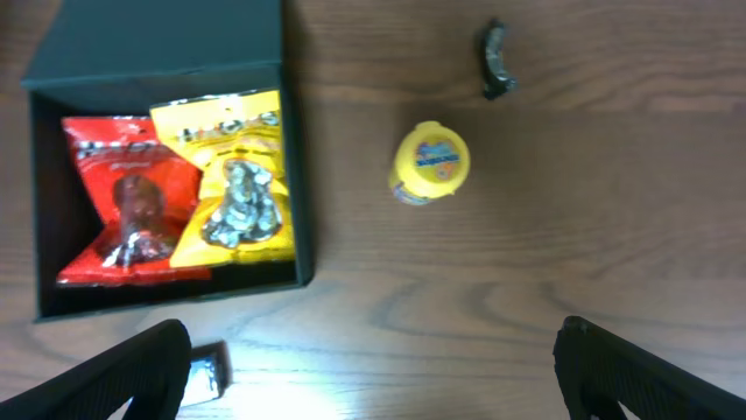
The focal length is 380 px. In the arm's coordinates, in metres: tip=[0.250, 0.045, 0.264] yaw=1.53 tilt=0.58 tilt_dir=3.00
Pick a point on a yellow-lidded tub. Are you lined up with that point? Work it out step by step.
Yellow-lidded tub: at (431, 162)
Where the gripper would land: (351, 285)
Error right in the picture ≈ 0.058 m
Error up in the picture ≈ 0.096 m
Picture right, in the arm's axes = (cos(yaw), sin(yaw)) = (cos(1.53), sin(1.53)) = (0.041, 0.999)
Picture up, in the arm's axes = (-sin(yaw), cos(yaw)) = (-0.999, 0.041)
Move = error right × picture right + error up × picture up = 0.058 × (0.041, 0.999) + 0.096 × (-0.999, 0.041) = (-0.094, 0.062) m
Target = tip + move = (0.250, 0.045) + (-0.094, 0.062) = (0.156, 0.107) m
Length of the move = √((-0.094)² + 0.062²) = 0.113 m
Lined up (within 0.02 m)? 0.113 ≥ 0.02, so no
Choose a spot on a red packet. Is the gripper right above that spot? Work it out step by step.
Red packet: at (141, 181)
Where the gripper would land: (351, 285)
Error right in the picture ≈ -0.178 m
Error up in the picture ≈ 0.086 m
Picture right, in the arm's axes = (cos(yaw), sin(yaw)) = (cos(1.53), sin(1.53)) = (0.041, 0.999)
Picture up, in the arm's axes = (-sin(yaw), cos(yaw)) = (-0.999, 0.041)
Move = error right × picture right + error up × picture up = -0.178 × (0.041, 0.999) + 0.086 × (-0.999, 0.041) = (-0.093, -0.174) m
Target = tip + move = (0.250, 0.045) + (-0.093, -0.174) = (0.157, -0.129) m
Length of the move = √((-0.093)² + (-0.174)²) = 0.197 m
Lined up (within 0.02 m)? 0.197 ≥ 0.02, so no
